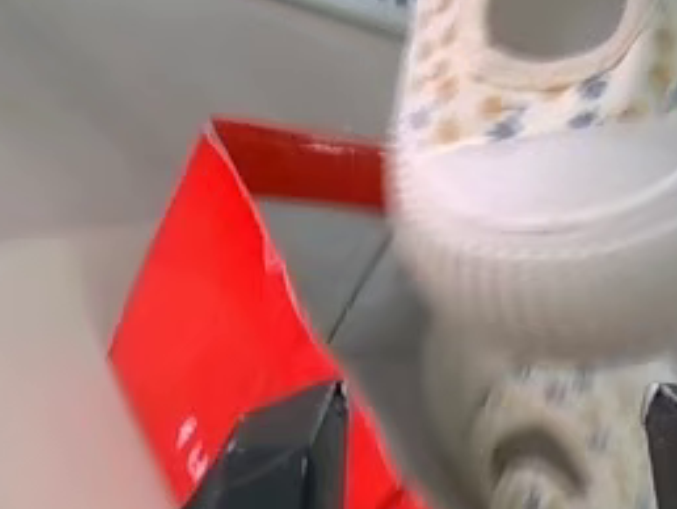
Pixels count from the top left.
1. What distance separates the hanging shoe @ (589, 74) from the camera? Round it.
0.17 m
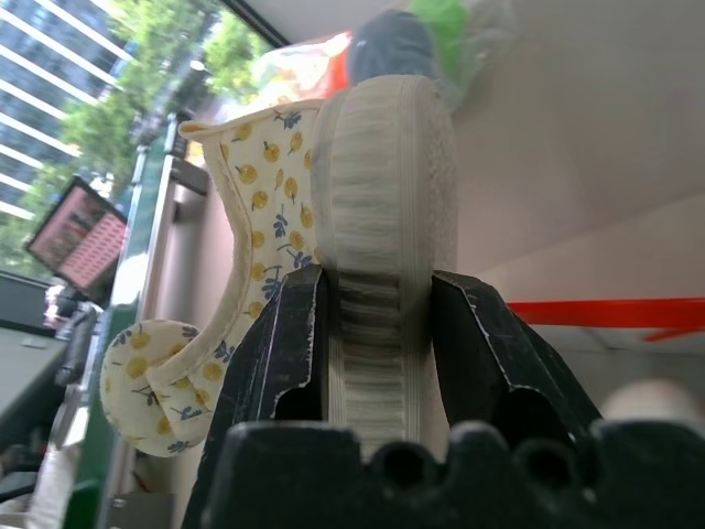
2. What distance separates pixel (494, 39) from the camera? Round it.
0.35 m
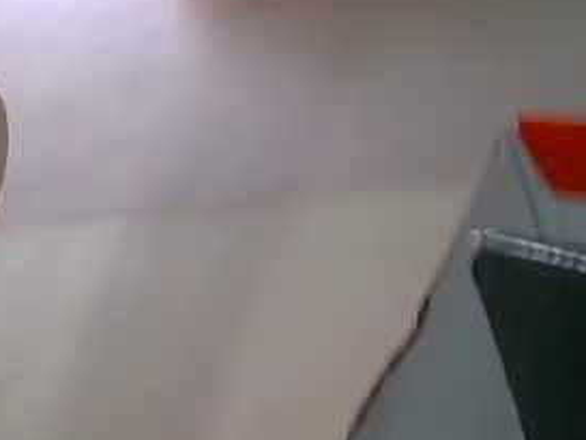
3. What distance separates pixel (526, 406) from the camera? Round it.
0.10 m
